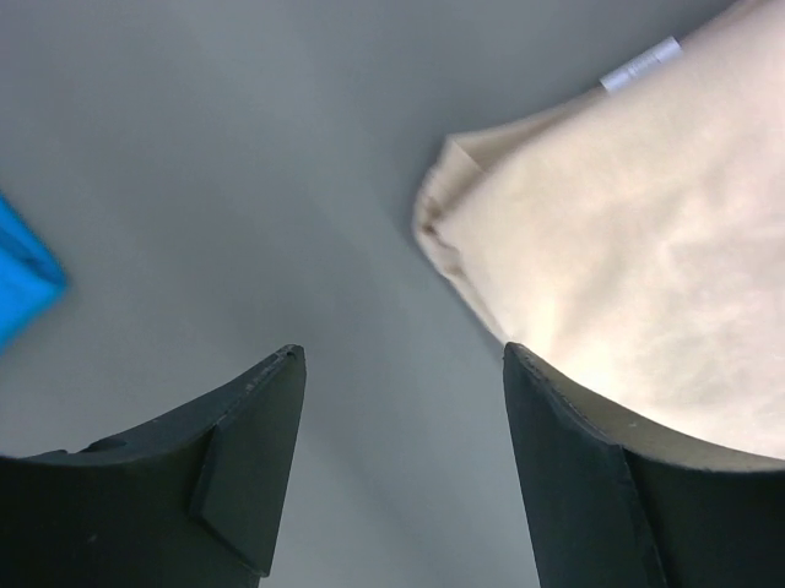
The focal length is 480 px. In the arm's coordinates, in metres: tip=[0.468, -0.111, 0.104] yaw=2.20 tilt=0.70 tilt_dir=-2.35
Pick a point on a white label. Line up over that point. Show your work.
White label: pixel (660, 54)
Spot straight below the gripper: (427, 304)
Error right in the image ≈ 0.095 m
Error up in the image ≈ 0.107 m
Image right, in the arm's axes = (cos(yaw), sin(yaw)) = (cos(2.20), sin(2.20)) = (-0.589, 0.808)
Image up, in the arm's axes = (-sin(yaw), cos(yaw)) = (-0.808, -0.589)
Move = error right * image right + error up * image up = 0.095 * (-0.589, 0.808) + 0.107 * (-0.808, -0.589) = (-0.142, 0.014) m
New position = tip + move = (0.468, -0.111) + (-0.142, 0.014) = (0.326, -0.097) m
Length of the move = sqrt((-0.142)^2 + 0.014^2) = 0.143 m
Already lined up (within 0.02 m)? 0.143 >= 0.02, so no
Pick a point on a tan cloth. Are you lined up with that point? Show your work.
Tan cloth: pixel (606, 227)
Spot straight below the gripper: (427, 304)
Error right in the image ≈ 0.079 m
Error up in the image ≈ 0.037 m
Image right, in the arm's axes = (cos(yaw), sin(yaw)) = (cos(2.20), sin(2.20)) = (-0.589, 0.808)
Image up, in the arm's axes = (-sin(yaw), cos(yaw)) = (-0.808, -0.589)
Move = error right * image right + error up * image up = 0.079 * (-0.589, 0.808) + 0.037 * (-0.808, -0.589) = (-0.076, 0.042) m
New position = tip + move = (0.468, -0.111) + (-0.076, 0.042) = (0.392, -0.069) m
Length of the move = sqrt((-0.076)^2 + 0.042^2) = 0.087 m
Lined up (within 0.02 m)? 0.087 >= 0.02, so no
